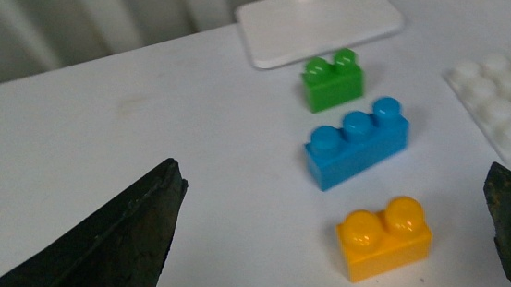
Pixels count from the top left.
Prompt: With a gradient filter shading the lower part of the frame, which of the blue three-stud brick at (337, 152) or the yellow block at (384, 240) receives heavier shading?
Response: the yellow block

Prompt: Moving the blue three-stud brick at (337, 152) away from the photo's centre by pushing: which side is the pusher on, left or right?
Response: left

